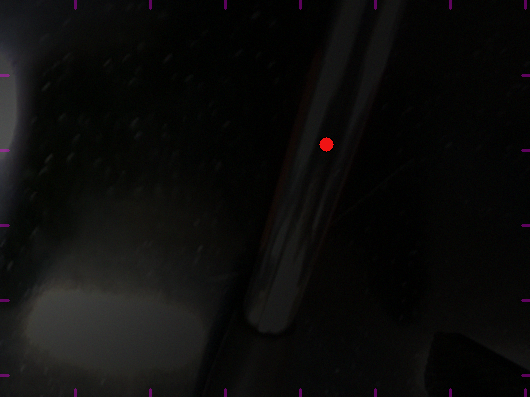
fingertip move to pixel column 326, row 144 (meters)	right by 0.02, up by 0.04, forward by 0.01
